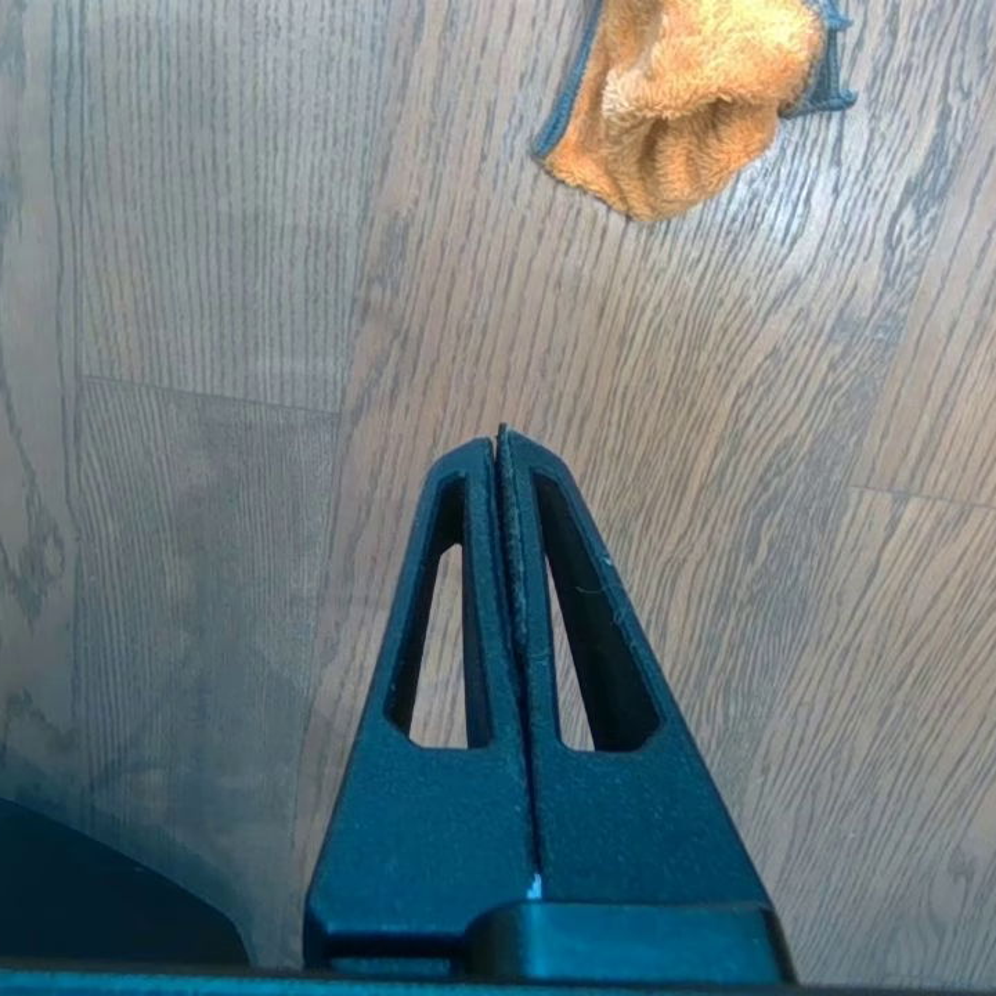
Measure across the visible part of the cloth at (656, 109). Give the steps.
True size ≈ 11.0 cm
Endpoints: (555, 109), (821, 109)
Size in pixels = 821 - 555 = 266 px
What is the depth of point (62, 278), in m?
0.414
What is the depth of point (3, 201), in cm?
40.2
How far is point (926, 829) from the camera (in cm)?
49.9
